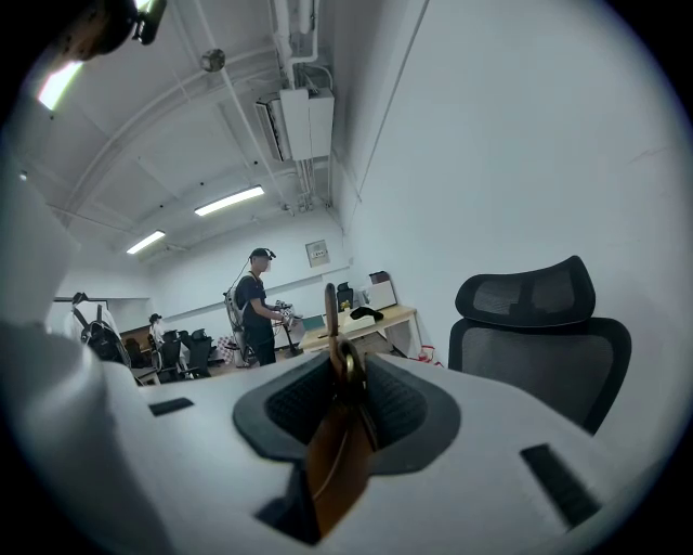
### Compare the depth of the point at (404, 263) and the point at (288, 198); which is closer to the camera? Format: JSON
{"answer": "point at (404, 263)"}

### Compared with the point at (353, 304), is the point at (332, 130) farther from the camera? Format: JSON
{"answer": false}

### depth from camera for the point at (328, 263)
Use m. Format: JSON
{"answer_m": 3.61}

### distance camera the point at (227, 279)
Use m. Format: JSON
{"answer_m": 3.40}

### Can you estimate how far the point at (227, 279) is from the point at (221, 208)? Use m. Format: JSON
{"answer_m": 1.61}

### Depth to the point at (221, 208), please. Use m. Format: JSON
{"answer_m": 2.78}

